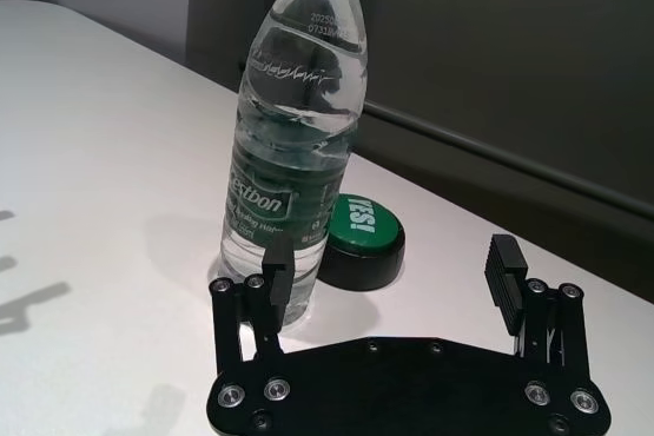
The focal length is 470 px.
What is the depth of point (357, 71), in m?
0.217
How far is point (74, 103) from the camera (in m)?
0.456
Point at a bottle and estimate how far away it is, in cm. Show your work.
Pixel: (302, 92)
Opposite edges: (238, 101), (355, 132)
Apparent size = sqrt((355 - 238)**2 + (132 - 101)**2) = 121 px
Physical size ~ 5.9 cm
Depth = focal length * physical size / apparent size = 470 * 5.9 / 121 = 22.9 cm
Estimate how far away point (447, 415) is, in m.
0.098
